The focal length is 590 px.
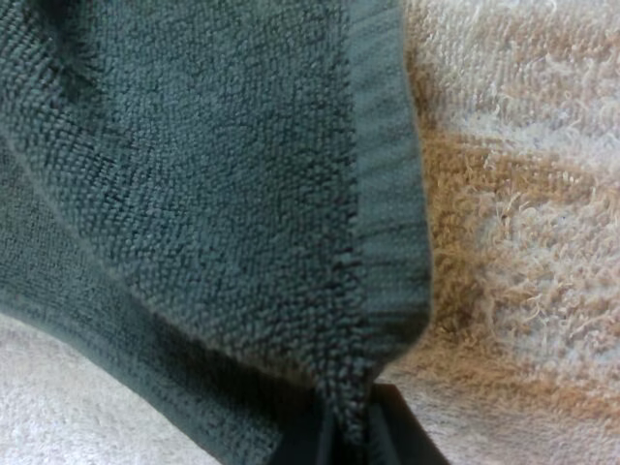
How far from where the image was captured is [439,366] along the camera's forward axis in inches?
7.69

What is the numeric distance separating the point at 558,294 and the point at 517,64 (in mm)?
73

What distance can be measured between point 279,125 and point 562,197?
3.63 inches

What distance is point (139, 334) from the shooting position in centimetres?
16.2

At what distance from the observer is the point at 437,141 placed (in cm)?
19.0

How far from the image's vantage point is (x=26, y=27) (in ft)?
0.54

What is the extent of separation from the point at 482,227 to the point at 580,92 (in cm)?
5.0

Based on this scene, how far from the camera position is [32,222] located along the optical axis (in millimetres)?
175

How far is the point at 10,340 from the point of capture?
0.695 ft

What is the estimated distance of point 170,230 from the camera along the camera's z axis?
0.515 feet

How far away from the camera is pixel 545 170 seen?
7.30 inches

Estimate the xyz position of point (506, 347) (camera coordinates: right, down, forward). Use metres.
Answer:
(0.061, 0.034, 0.191)

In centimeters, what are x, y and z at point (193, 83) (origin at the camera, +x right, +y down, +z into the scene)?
(-3.5, -4.5, 16.9)

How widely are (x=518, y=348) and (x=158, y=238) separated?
0.12 metres

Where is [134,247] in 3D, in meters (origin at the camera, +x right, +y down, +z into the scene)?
(-0.048, 0.002, 0.156)

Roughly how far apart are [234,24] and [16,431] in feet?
0.53

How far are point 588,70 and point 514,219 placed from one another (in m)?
0.05

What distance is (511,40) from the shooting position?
18.4 centimetres
